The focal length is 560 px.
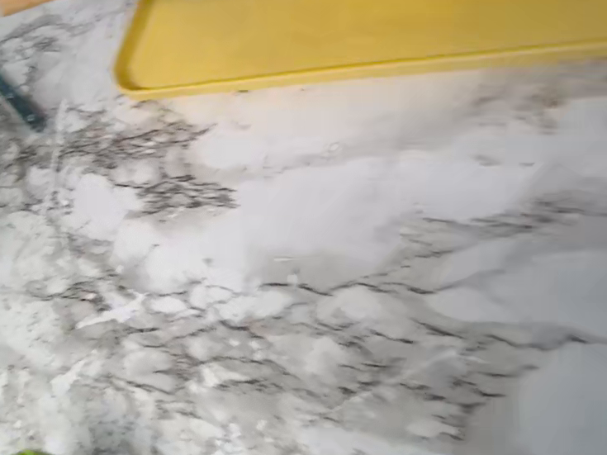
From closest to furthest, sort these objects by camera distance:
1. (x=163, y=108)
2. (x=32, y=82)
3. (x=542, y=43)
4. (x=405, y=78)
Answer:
(x=542, y=43)
(x=405, y=78)
(x=163, y=108)
(x=32, y=82)

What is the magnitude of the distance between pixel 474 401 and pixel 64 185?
276 millimetres

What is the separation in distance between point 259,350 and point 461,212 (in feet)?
0.327

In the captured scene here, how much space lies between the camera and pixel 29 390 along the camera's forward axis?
0.298 meters

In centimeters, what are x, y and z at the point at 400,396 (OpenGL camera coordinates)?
(3.3, -6.1, -23.8)

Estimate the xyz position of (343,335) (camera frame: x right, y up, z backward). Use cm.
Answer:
(1.3, -4.3, -25.6)

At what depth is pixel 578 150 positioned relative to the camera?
0.853 feet

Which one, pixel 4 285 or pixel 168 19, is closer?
pixel 4 285

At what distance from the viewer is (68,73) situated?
42.3 centimetres

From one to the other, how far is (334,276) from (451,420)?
0.071 meters

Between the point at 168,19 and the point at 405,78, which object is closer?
the point at 405,78

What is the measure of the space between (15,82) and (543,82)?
394 mm

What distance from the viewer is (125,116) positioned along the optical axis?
1.222ft

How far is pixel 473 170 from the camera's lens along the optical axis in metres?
0.271

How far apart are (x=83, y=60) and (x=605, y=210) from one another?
350 millimetres

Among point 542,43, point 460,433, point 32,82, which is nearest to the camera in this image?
point 460,433

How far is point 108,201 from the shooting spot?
343mm

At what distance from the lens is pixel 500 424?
22.5 centimetres

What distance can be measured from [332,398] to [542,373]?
71 millimetres

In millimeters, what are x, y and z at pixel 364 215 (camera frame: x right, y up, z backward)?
(23, 5, -278)

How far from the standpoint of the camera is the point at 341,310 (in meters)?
0.260

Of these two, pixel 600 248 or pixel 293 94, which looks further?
pixel 293 94

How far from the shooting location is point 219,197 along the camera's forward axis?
31.1cm
